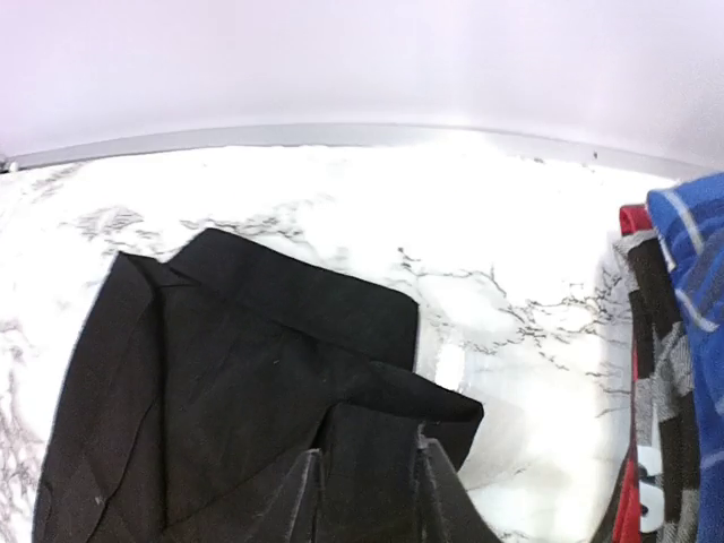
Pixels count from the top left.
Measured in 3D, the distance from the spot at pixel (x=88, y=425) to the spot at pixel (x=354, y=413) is 19.0 centimetres.
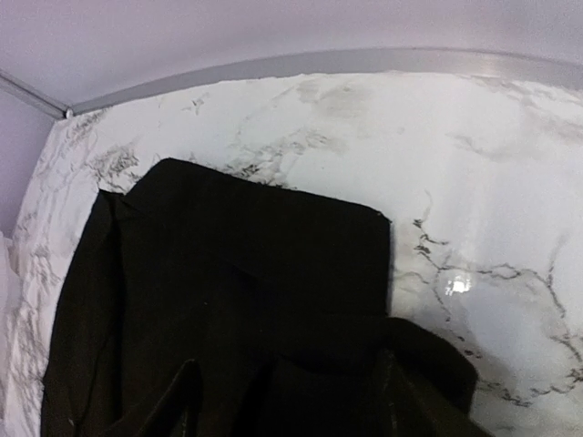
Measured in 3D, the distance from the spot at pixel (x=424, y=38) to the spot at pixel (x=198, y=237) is 15.3 centimetres.
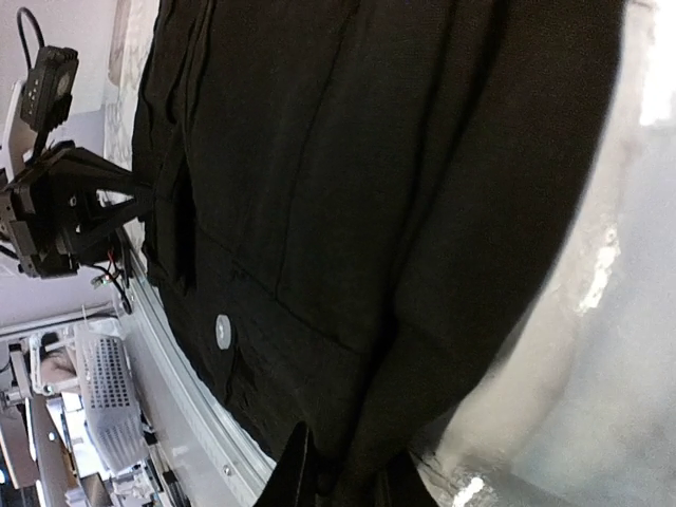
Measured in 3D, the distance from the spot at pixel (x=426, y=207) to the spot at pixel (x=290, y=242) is 4.5 centimetres.
